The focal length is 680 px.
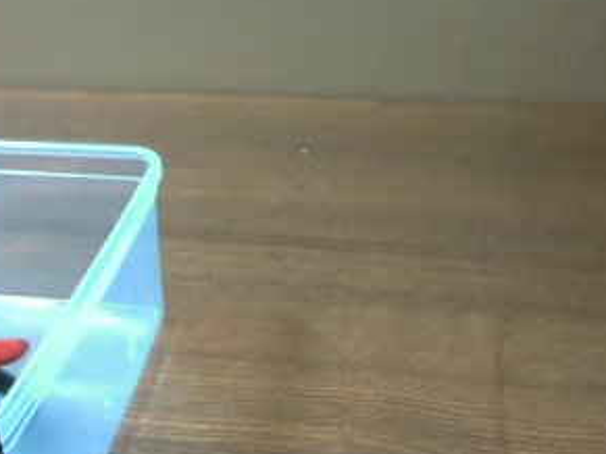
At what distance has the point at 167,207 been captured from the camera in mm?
472

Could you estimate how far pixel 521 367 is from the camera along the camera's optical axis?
340 millimetres

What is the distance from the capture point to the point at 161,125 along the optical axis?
0.576m

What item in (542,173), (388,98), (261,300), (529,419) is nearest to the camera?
(529,419)

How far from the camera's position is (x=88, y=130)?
0.575 metres

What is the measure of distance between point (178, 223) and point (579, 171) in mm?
299

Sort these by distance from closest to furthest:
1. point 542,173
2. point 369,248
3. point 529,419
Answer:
point 529,419
point 369,248
point 542,173

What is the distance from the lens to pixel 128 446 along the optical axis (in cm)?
31.0

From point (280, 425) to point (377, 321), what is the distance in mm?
86

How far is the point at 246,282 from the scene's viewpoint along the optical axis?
40.3 centimetres

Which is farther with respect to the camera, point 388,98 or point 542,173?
point 388,98

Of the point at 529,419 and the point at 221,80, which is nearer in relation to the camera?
the point at 529,419

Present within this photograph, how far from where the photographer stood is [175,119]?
58.7 centimetres

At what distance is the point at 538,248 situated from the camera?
0.423 meters

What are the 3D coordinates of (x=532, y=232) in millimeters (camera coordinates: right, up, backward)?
(151, -3, -438)

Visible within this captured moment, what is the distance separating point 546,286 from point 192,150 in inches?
11.38

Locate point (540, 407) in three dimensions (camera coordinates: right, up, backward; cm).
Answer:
(11.3, -8.5, -32.0)

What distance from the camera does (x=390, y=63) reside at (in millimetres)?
606

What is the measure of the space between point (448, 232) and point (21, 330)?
0.857 feet

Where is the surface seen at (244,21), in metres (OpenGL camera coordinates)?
(-0.052, 0.185, -0.601)

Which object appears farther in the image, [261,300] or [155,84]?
[155,84]

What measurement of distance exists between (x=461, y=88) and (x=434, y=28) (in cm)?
6.3

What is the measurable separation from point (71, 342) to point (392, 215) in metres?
0.268
